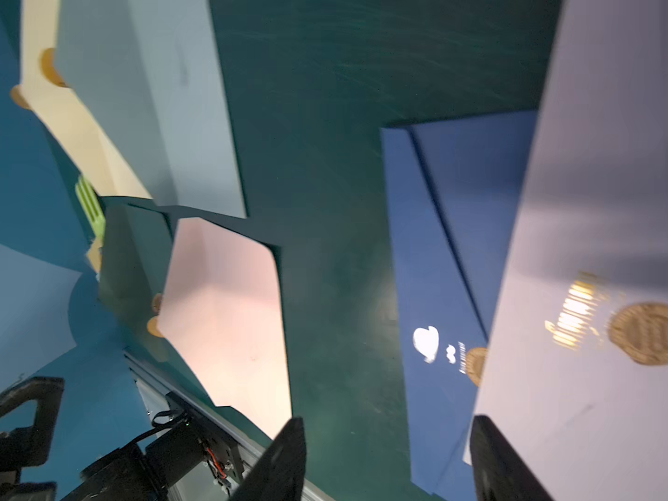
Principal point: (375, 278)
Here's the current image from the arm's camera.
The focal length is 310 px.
Express the location of the round gold seal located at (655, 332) relative to the camera as a 3D vector in centimetres, with the axes being x right, y down, z forward. [10.2, 2.5, 11.6]
In centimetres, what are the coordinates of the envelope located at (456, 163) in a camera-aligned frame (x right, y down, z forward) whose origin is the gripper's fingertip point? [3.3, -9.1, 4.5]
